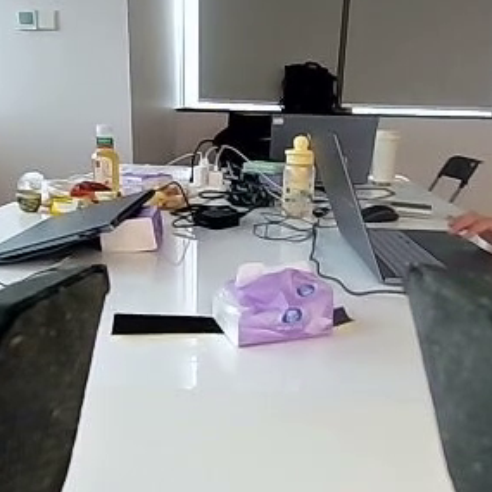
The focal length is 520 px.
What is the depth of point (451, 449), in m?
0.082
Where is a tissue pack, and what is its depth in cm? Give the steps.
Location: (268, 306)
Edges: (213, 309), (333, 296)
Span in pixels = sqrt((333 - 213)^2 + (309 - 296)^2) = 121 px
True span: about 14.1 cm
Depth = focal length * true span / span in pixels = 520 * 14.1 / 121 = 60.6 cm
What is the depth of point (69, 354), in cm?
8.6
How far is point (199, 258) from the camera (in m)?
0.879
